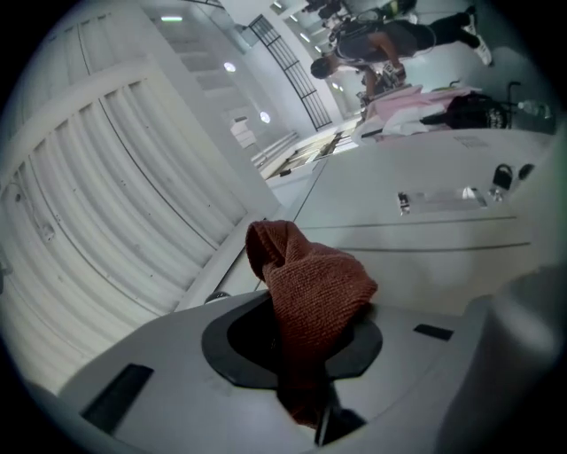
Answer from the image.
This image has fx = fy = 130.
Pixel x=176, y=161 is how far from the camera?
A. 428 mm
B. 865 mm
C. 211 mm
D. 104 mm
B
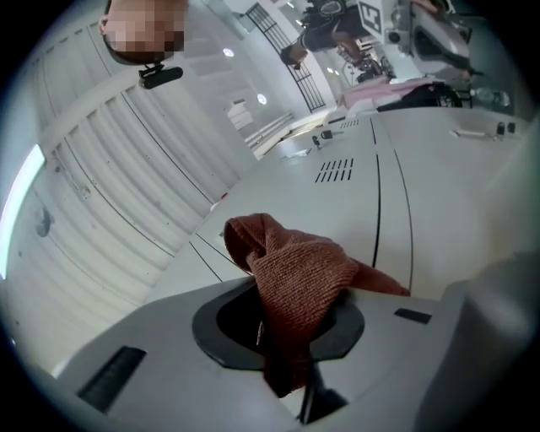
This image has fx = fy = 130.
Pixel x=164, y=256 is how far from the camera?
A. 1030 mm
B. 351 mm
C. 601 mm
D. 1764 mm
A
